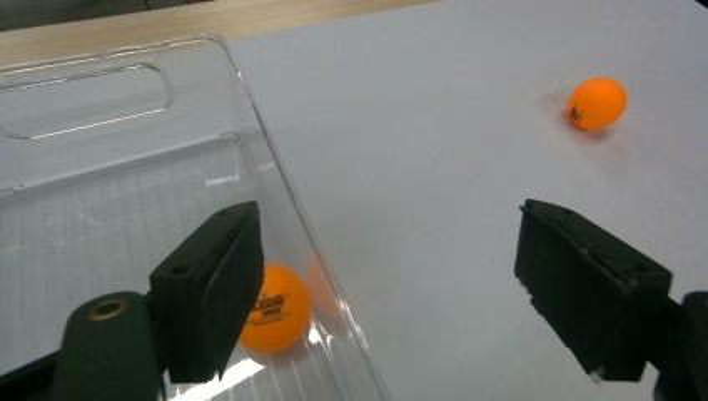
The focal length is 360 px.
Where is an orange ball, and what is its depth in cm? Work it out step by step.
Position in the image: (598, 96)
Endpoints: (586, 83), (607, 125)
Apparent size = √((607 − 586)² + (125 − 83)²) = 47 px
True size ≈ 3.6 cm
Depth = focal length × true size / apparent size = 360 × 3.6 / 47 = 27.6 cm
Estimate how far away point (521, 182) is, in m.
0.263
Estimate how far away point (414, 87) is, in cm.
30.8
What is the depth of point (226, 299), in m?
0.075
